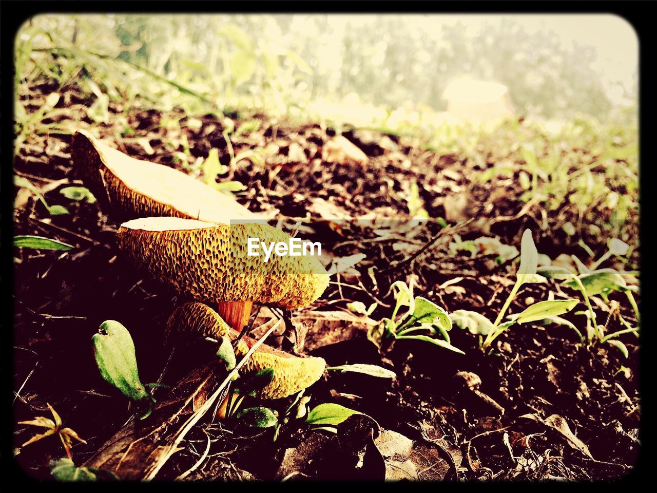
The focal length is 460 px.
depth from camera for the dry stick @ x=206, y=406
Round it.
=> Estimated at 17 cm.
Quick check: how far is the dry stick @ x=206, y=406 from the surface at x=38, y=406? Round it.
=> 7 cm
What depth does the camera see the surface at x=38, y=406 at? Round it.
=> 18 cm from the camera.
In terms of distance to the camera, which is greater: the surface at x=194, y=240 or the surface at x=580, y=407?
=> The surface at x=580, y=407, I'd say.
Estimate the camera's range to the surface at x=71, y=396. Round it.
=> I'd estimate 18 cm.
Could you tell me how far apart the surface at x=71, y=396 and the surface at x=580, y=407 really are? Round it.
=> Straight line: 22 cm.
